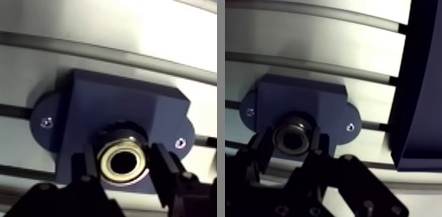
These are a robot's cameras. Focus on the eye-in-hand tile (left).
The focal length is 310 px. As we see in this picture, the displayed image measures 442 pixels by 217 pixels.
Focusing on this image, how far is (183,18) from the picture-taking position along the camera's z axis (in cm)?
19.2

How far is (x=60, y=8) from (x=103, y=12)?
0.087 feet

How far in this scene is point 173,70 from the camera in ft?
0.69

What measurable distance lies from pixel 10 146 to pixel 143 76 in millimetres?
107

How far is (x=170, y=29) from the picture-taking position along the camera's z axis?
0.19m

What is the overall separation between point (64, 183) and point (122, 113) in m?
0.06

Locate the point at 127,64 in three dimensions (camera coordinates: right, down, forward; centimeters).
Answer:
(1.3, -3.0, 20.4)

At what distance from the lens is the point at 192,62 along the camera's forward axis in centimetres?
20.4

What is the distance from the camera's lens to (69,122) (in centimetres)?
18.3

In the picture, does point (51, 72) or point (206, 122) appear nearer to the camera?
point (51, 72)

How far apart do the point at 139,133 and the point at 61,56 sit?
0.07 metres

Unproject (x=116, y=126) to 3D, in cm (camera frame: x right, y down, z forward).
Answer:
(0.5, 1.1, 18.4)

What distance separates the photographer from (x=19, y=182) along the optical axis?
0.23 m

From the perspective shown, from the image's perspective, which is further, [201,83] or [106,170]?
[201,83]

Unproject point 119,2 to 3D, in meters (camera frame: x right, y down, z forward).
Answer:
(0.008, -0.066, 0.183)

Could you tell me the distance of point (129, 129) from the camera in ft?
0.60

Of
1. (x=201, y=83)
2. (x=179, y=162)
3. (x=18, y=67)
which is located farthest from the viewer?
(x=201, y=83)

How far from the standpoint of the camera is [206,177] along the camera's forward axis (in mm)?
248

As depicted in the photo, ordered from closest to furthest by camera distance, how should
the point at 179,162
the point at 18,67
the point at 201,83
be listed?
the point at 179,162, the point at 18,67, the point at 201,83

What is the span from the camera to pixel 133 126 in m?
0.19

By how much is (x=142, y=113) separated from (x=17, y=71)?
0.08 metres

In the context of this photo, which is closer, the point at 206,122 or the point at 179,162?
the point at 179,162

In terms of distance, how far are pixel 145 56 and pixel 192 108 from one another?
2.07 inches
